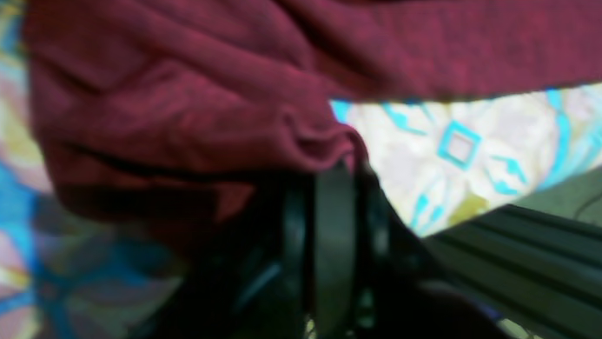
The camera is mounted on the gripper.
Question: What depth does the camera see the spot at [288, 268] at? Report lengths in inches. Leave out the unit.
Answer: 3.4

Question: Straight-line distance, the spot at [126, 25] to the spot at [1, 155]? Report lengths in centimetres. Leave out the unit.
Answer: 4.3

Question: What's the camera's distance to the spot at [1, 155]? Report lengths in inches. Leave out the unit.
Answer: 4.5

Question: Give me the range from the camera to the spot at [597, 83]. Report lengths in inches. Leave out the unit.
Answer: 6.1

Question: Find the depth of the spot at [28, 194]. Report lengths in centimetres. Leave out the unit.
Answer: 11.6

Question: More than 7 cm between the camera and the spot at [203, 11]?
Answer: Yep

